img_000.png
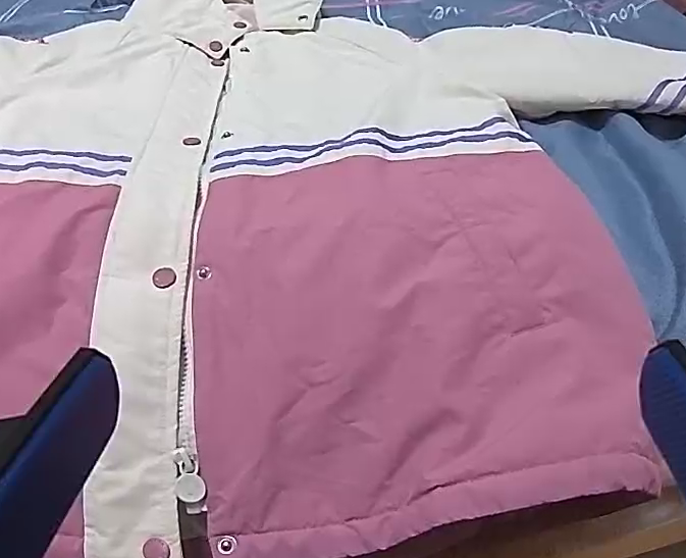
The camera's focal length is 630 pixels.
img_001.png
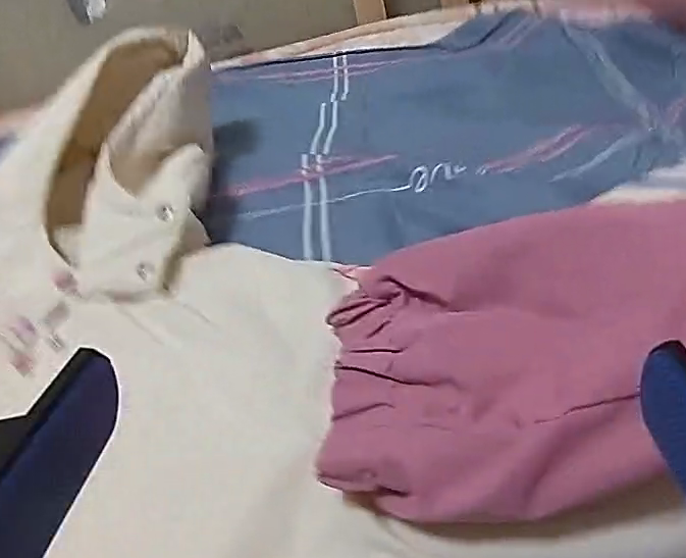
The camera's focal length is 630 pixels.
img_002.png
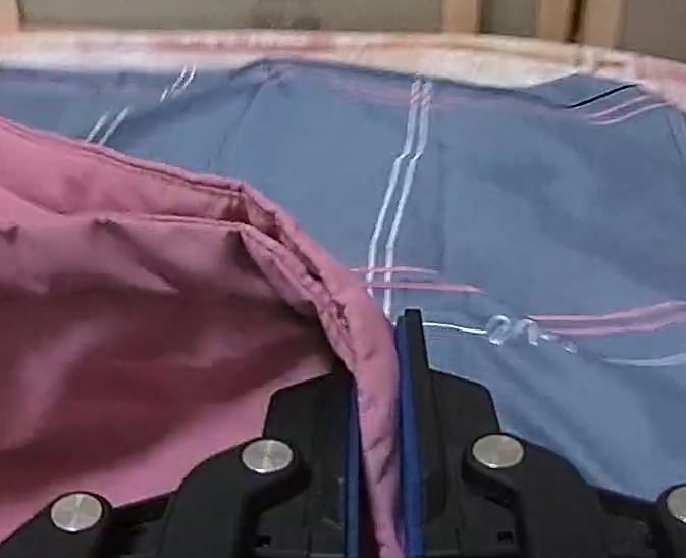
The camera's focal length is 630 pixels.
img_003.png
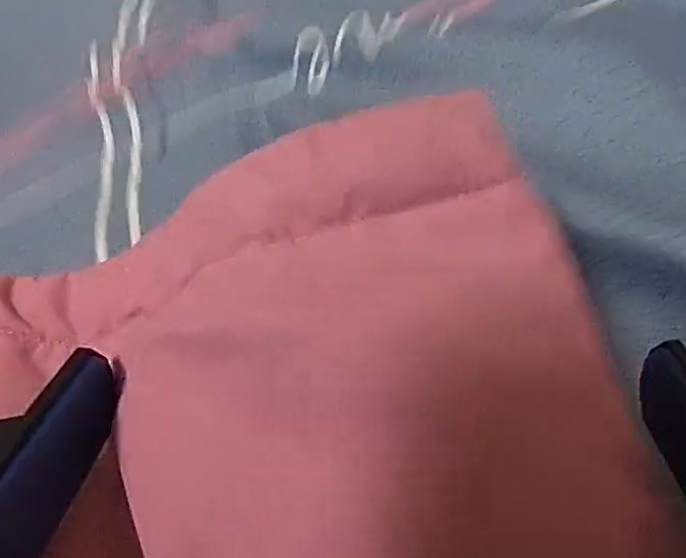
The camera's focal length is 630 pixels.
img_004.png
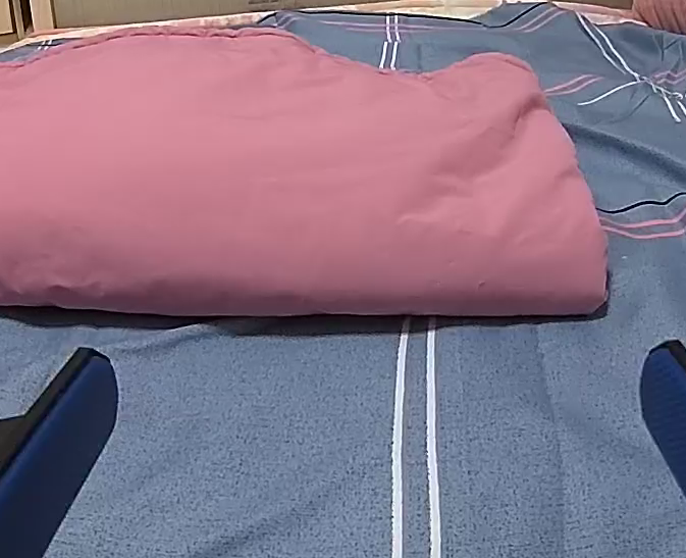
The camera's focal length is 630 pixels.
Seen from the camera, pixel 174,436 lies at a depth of 25.5 centimeters.
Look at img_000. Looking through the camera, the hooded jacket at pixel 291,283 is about 36.3 centimeters away.
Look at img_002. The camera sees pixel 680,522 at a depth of 6.5 centimeters.
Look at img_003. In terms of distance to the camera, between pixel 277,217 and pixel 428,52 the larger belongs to pixel 428,52.
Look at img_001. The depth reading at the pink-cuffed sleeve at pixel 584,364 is 18.4 centimeters.
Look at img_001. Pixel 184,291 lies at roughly 37.6 centimeters from the camera.
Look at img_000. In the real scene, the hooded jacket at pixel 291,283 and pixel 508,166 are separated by 17.9 centimeters, point to point.
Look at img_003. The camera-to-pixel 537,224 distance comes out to 12.5 centimeters.
